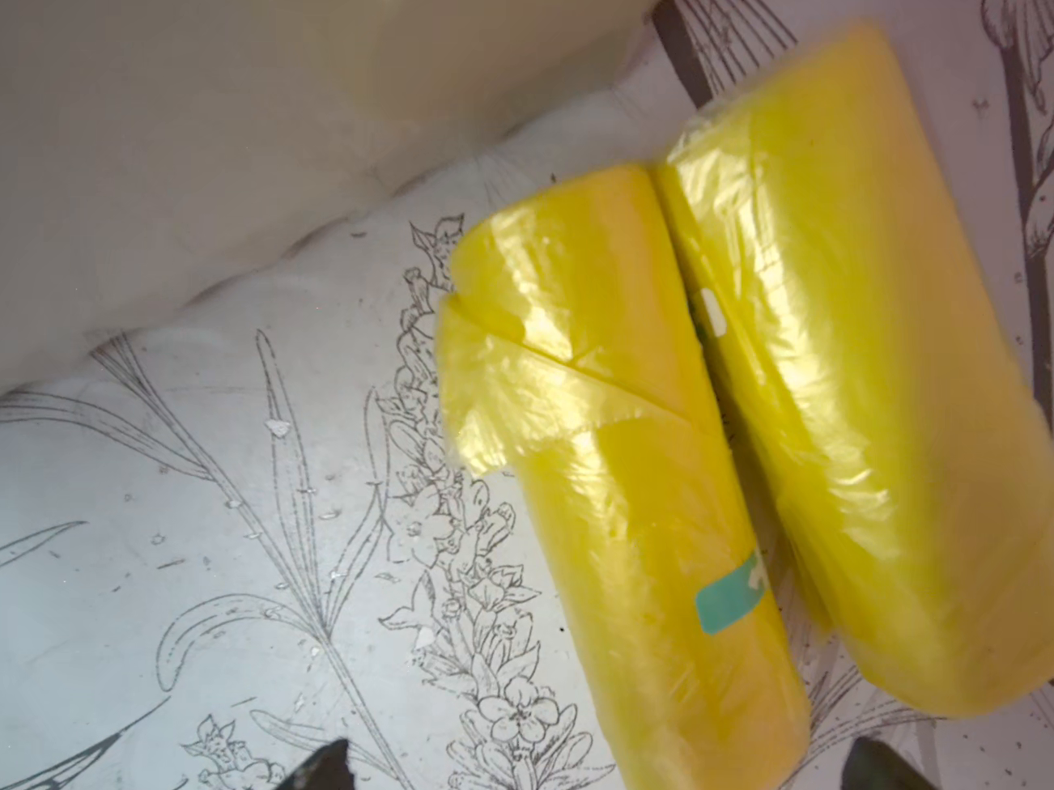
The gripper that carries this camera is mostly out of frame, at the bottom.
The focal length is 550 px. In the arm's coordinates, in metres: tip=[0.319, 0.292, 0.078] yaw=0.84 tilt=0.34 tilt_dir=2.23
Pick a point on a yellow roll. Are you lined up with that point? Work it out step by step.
Yellow roll: pixel (578, 400)
Going straight down, the gripper lands at: (596, 694)
Error right in the image ≈ -0.004 m
Error up in the image ≈ 0.061 m
Image right, in the arm's axes = (cos(yaw), sin(yaw)) = (cos(0.84), sin(0.84)) = (0.667, 0.745)
Image up, in the arm's axes = (-sin(yaw), cos(yaw)) = (-0.745, 0.667)
Move = error right · image right + error up · image up = -0.004 · (0.667, 0.745) + 0.061 · (-0.745, 0.667) = (-0.048, 0.038) m
New position = tip + move = (0.319, 0.292) + (-0.048, 0.038) = (0.271, 0.330) m
Length of the move = √((-0.048)² + 0.038²) = 0.061 m
Lined up (within 0.02 m)? 0.061 ≥ 0.02, so no
